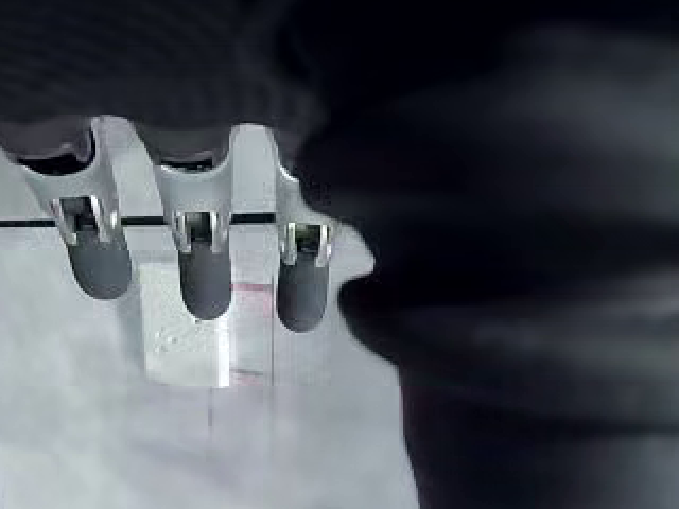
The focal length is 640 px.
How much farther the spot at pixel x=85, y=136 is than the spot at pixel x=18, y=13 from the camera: 4.2 cm.
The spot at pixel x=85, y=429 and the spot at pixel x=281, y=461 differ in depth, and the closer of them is the spot at pixel x=281, y=461.
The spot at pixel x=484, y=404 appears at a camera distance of 5.7 cm.
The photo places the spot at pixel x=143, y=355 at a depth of 49.0 cm.
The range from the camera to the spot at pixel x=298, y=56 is 6.8 cm.
